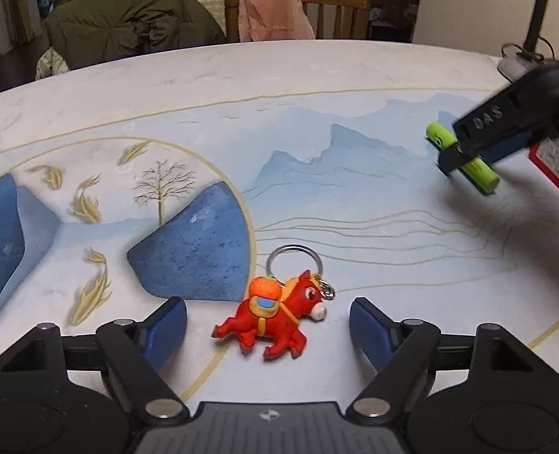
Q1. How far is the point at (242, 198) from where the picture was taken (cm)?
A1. 22.7 cm

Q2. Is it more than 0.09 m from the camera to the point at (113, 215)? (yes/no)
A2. yes

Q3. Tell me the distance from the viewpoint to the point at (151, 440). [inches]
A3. 2.0 in

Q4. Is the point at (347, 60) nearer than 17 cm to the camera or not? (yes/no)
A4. no

